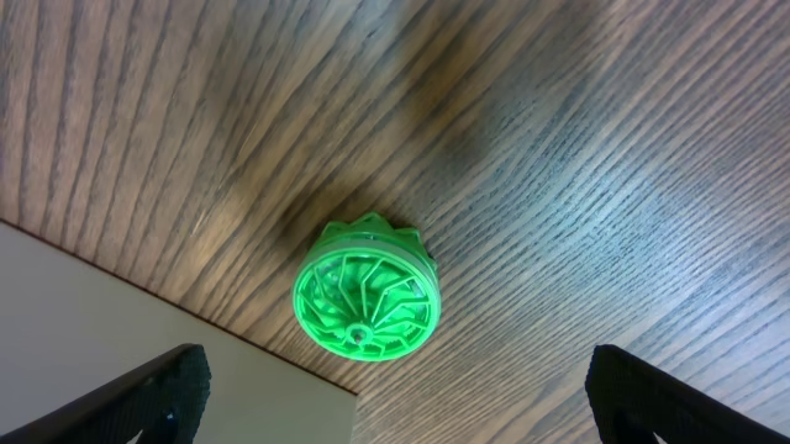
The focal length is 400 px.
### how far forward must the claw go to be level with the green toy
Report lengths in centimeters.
The forward offset of the green toy from the gripper's fingertips along the gripper's pointing direction is 3.9 centimeters.

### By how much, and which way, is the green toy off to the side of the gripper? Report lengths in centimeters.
The side offset from the fingertips to the green toy works out to 0.8 centimeters to the left.

